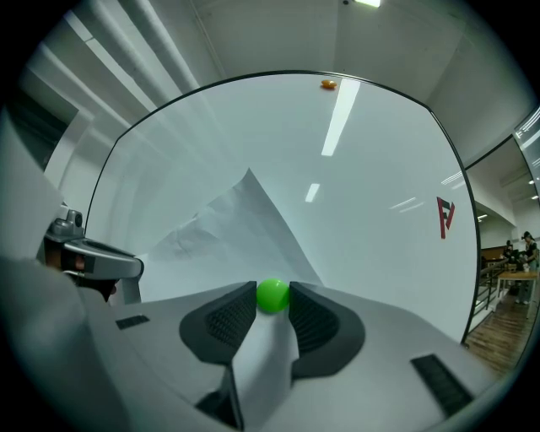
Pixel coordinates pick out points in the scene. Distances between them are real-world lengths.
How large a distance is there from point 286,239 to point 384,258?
10.1 centimetres

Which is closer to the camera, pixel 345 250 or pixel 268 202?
pixel 345 250

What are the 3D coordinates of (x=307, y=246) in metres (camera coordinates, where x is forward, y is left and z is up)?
(0.112, -0.033, -0.027)

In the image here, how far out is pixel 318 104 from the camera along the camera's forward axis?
0.532 ft

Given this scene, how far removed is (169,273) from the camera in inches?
5.02

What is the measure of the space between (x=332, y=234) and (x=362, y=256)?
36 mm

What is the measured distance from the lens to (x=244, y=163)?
0.145 metres

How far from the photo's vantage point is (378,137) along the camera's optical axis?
0.130m

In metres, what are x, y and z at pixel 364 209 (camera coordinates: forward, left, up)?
(0.111, -0.093, 0.007)

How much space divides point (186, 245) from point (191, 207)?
0.152ft

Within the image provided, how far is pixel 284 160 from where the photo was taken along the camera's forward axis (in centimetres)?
13.6

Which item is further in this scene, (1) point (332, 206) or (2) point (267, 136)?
(2) point (267, 136)

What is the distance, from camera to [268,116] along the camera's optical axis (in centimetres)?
16.8

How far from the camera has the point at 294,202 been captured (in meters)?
0.123

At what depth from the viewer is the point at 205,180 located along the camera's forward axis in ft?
0.481

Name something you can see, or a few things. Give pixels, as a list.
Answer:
- green round magnet (272, 296)

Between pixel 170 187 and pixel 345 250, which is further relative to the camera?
pixel 170 187

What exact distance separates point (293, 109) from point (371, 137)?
0.408 feet
